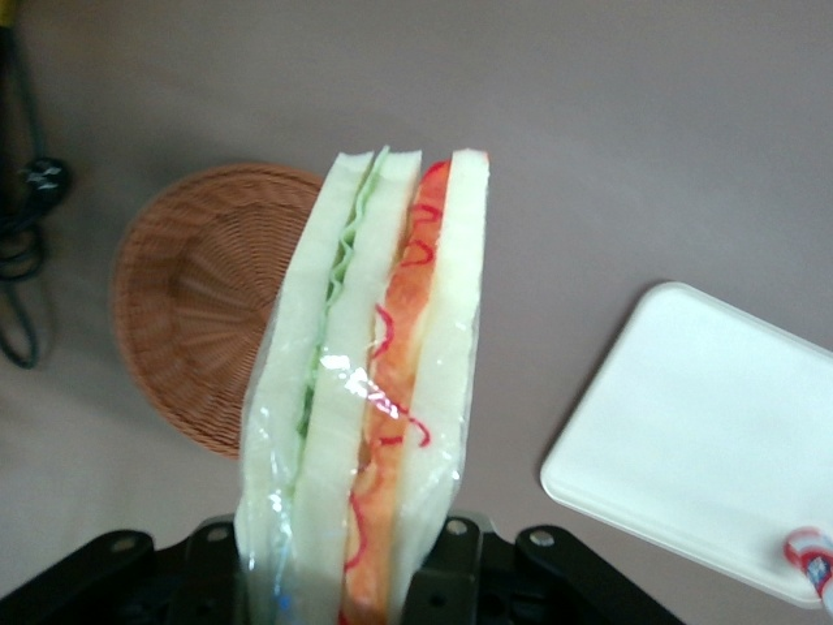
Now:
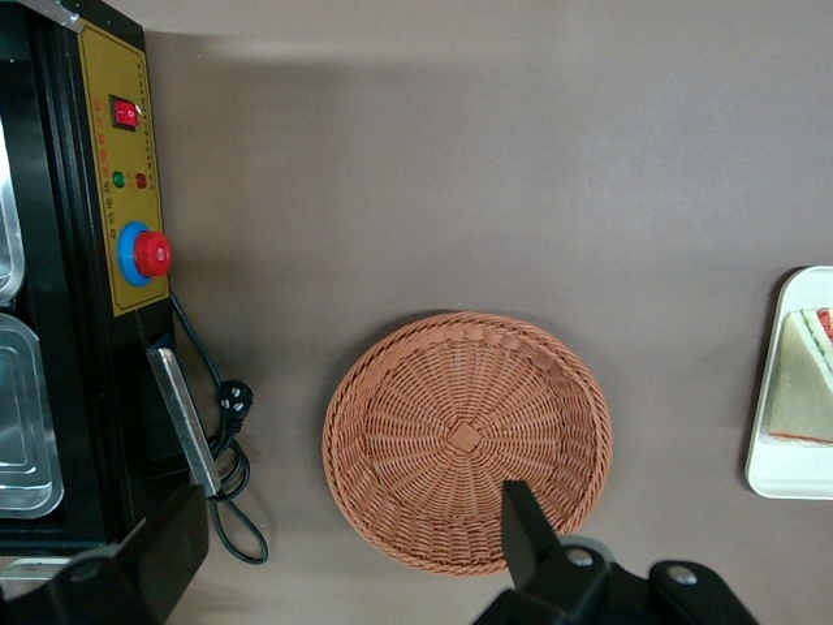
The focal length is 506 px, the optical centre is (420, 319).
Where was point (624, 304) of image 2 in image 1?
[490, 248]
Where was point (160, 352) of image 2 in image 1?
out of view
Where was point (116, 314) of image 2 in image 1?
out of view
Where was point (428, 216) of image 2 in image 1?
[323, 67]
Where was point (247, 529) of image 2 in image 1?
[20, 326]
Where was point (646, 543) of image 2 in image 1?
hidden
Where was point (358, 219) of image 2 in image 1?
[248, 37]
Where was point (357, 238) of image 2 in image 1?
[240, 58]
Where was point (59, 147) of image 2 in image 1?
out of view
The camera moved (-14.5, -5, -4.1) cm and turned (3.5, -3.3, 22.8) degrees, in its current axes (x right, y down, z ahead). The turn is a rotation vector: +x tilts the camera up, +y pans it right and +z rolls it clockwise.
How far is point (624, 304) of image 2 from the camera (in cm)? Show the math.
Same point in image 1: (490, 248)
Lens distortion: small
Without the rotation = (490, 248) rotated by (-3.5, 3.3, -22.8) degrees = (491, 251)
Parallax in x = 491 - 624 = -133 px
Pixels from centre = 491 - 420 = 71 px
Depth = (focal length * move right - pixels from centre * move ahead) / parallax = (506 * (-14.5) - 71 * (-4.1)) / (-133) = (-7337 - (-291.1)) / (-133) = -7045.9 / (-133) = 53.0 cm
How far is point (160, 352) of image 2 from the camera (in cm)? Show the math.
Same point in image 1: out of view, so can't triangulate
Depth by eye ≈ 43.4 cm
